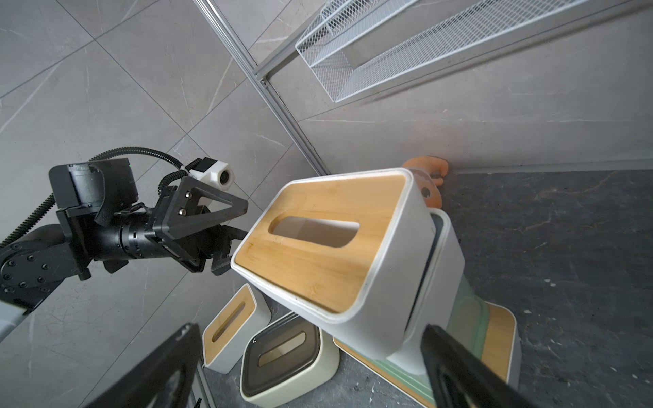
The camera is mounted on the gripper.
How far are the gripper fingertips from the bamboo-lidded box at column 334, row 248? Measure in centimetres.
8.2 cm
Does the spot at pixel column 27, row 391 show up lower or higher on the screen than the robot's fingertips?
lower
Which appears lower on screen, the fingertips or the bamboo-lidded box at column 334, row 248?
the fingertips
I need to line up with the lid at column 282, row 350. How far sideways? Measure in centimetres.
6.4 cm to the left
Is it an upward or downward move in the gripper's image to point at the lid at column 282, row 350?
down
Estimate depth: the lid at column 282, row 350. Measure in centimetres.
44.2 cm
